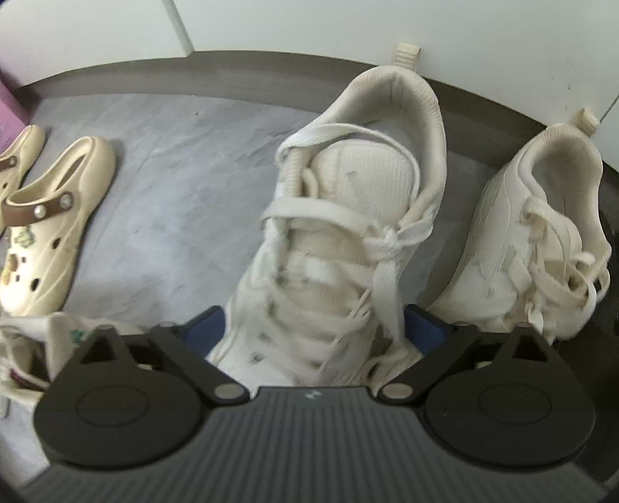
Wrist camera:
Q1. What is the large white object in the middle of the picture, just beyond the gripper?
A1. A sneaker

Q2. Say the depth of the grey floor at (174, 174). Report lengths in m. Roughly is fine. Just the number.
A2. 0.28

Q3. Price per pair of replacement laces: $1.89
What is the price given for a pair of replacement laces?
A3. $1.89

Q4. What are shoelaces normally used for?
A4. They are used to tighten and fasten shoes on the feet.

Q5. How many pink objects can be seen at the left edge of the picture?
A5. One

